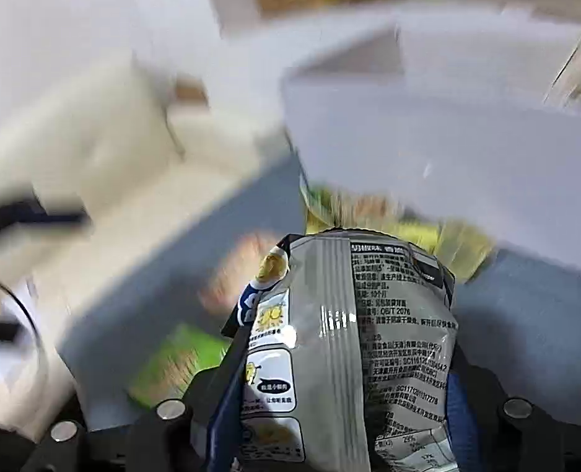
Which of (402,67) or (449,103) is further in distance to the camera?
(402,67)

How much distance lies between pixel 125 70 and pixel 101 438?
4.360 feet

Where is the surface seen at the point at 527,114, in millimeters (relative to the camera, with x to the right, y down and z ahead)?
(128, -68, 173)

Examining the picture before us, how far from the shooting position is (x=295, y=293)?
0.342 feet

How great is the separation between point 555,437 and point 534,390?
0.14m

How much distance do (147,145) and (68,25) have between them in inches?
22.93

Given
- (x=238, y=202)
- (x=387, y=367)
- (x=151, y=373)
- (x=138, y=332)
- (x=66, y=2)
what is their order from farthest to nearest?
(x=66, y=2), (x=238, y=202), (x=138, y=332), (x=151, y=373), (x=387, y=367)

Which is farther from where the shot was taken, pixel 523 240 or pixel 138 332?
pixel 138 332

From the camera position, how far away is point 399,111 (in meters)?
0.24

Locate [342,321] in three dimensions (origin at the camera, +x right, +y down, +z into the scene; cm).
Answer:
(1.3, 2.2, 9.5)

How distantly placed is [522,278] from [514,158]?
8.3 cm

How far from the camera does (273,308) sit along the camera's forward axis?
10.4 cm

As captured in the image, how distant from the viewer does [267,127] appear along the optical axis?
913 millimetres

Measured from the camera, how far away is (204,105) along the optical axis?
1226mm

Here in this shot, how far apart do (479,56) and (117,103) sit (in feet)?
3.82

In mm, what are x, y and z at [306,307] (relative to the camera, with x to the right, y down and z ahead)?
(4, 19, 100)

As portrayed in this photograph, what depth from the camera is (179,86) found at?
1.32 m

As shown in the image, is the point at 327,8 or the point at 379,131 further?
the point at 327,8

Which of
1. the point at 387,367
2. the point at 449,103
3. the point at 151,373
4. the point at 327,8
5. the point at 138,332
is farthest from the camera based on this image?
the point at 327,8

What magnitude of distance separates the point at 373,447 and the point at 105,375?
27.8 centimetres

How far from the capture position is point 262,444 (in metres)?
0.09

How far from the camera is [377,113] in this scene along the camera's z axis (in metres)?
0.26

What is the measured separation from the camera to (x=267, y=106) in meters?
0.94
